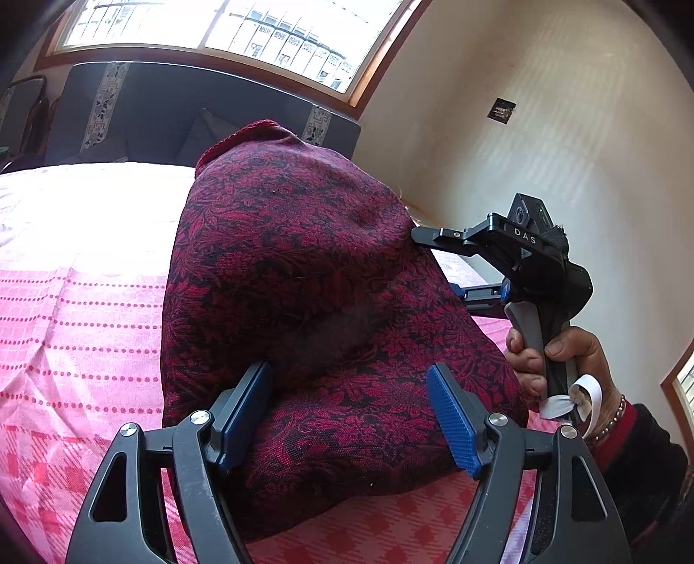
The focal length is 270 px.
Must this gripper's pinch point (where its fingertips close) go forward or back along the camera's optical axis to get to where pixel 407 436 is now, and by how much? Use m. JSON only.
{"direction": "back", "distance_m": 0.036}

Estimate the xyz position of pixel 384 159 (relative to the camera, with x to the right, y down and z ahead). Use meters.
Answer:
(0.260, -0.932, 1.680)

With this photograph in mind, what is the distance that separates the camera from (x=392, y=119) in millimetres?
1490

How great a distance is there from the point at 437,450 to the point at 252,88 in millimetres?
1303

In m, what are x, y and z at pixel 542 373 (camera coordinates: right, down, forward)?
(0.140, 0.057, 0.148)

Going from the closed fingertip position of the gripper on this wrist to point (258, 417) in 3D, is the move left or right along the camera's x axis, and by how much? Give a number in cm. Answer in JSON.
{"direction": "left", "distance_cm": 3.4}

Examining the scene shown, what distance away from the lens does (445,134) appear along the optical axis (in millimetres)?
1631

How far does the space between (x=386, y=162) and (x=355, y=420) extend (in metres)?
1.893

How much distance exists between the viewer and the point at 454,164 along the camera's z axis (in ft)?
5.312

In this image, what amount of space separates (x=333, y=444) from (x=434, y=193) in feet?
6.426

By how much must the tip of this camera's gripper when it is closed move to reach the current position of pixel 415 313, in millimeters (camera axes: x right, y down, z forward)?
(38, -24, 12)

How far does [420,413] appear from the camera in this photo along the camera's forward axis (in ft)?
0.343

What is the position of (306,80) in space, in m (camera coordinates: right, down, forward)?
(-0.229, -1.203, 1.142)

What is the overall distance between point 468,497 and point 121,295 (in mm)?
302

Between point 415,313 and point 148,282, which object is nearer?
point 415,313

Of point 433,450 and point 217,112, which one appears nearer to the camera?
point 433,450

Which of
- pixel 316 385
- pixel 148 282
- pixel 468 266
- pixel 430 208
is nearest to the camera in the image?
pixel 316 385

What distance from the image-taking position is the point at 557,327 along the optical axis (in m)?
0.150

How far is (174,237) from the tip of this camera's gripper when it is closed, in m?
0.225

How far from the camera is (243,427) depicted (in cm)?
7.8

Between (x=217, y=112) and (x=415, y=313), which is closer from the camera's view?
(x=415, y=313)

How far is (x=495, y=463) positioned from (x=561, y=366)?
5.87 inches

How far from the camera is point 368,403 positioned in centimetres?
10.6

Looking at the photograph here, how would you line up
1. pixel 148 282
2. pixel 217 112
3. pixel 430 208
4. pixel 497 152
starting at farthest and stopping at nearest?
pixel 430 208
pixel 497 152
pixel 217 112
pixel 148 282

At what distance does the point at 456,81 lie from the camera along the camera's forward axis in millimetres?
1419

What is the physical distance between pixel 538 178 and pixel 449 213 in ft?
2.241

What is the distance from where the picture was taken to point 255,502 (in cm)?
6.6
